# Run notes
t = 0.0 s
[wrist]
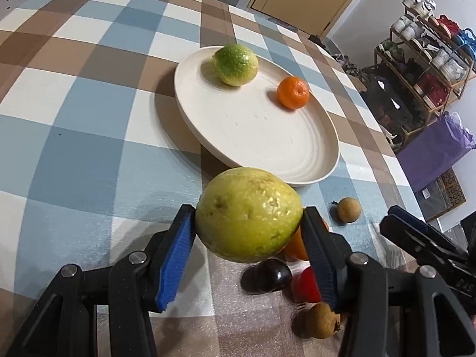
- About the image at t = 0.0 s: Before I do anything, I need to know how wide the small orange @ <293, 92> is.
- 1.7 inches
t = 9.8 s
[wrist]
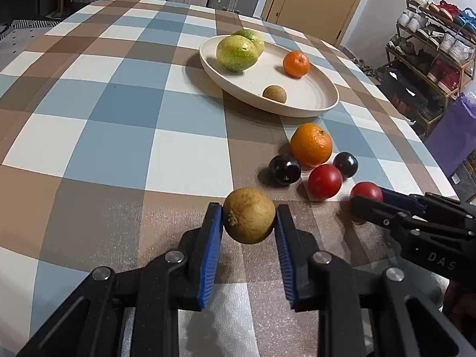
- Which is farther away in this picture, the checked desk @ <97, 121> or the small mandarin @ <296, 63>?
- the small mandarin
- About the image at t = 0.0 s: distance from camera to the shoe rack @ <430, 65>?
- 44.3 inches
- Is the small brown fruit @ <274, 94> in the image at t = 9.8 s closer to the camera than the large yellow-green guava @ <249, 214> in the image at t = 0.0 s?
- no
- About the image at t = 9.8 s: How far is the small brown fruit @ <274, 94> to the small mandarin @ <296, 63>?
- 4.6 inches
